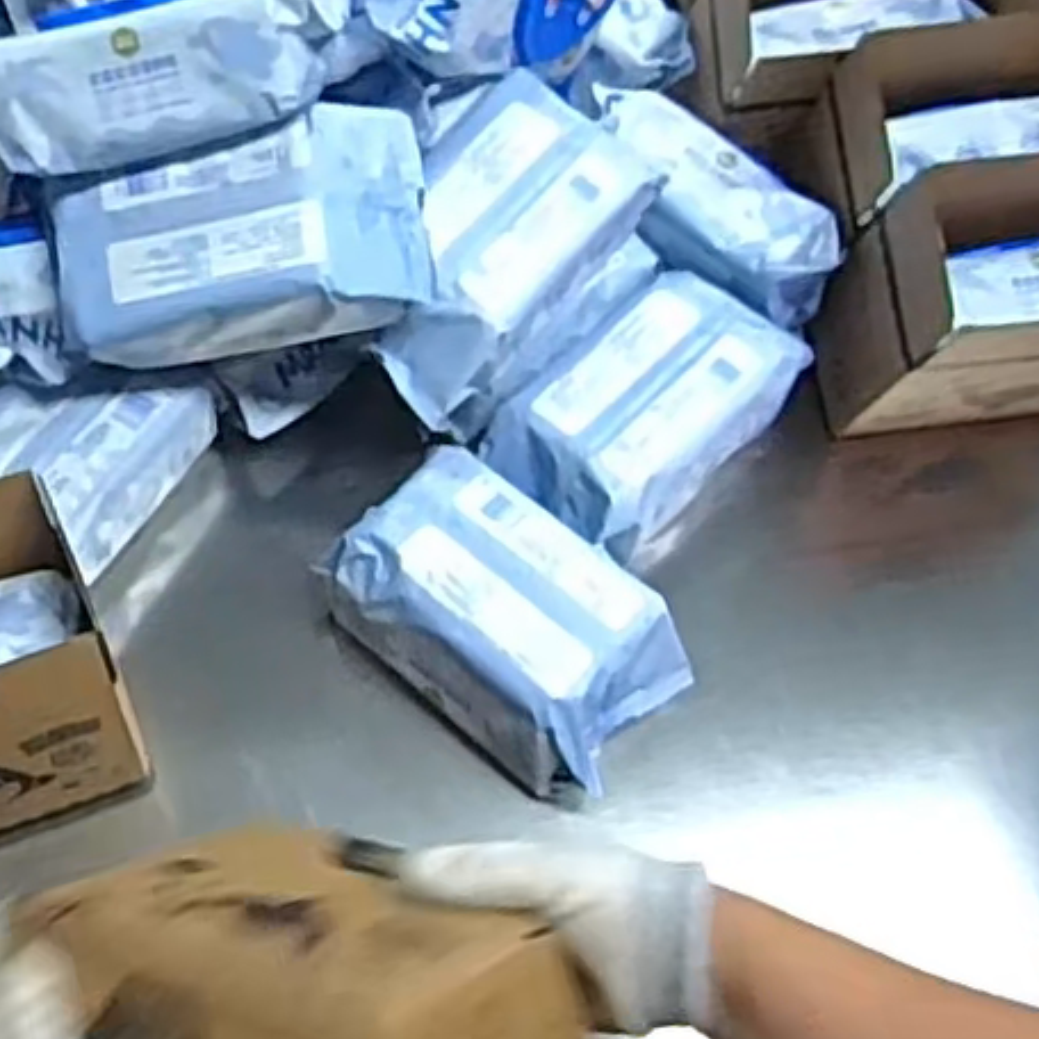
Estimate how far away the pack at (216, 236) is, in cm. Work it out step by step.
Edges: (55, 271), (422, 201)
Real size ≈ 20.1 cm
Apparent size = √((422 − 55)² + (271 − 201)²) = 374 px
Focal length ≈ 1320 px
Depth = focal length × real size ÷ apparent size = 1320 × 20.1 ÷ 374 = 70.9 cm
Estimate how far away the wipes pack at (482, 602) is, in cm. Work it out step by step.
Edges: (374, 506), (627, 725)
Real size ≈ 18.8 cm
Apparent size = √((627 − 374)² + (725 − 506)²) = 335 px
Depth = focal length × real size ÷ apparent size = 1320 × 18.8 ÷ 335 = 74.1 cm
